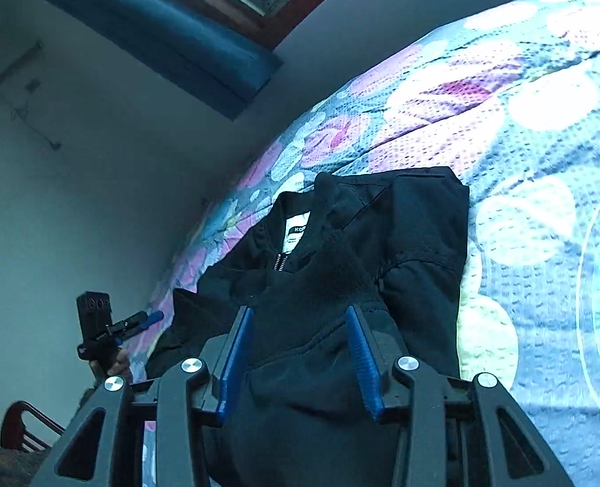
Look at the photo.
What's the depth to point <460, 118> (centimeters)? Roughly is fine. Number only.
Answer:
24
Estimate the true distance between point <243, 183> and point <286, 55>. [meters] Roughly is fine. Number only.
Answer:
0.43
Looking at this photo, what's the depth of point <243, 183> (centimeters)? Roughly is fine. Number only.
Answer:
82
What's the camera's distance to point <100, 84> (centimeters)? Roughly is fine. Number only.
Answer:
101
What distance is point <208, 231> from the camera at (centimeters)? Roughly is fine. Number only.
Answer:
87
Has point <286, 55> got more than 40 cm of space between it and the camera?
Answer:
Yes
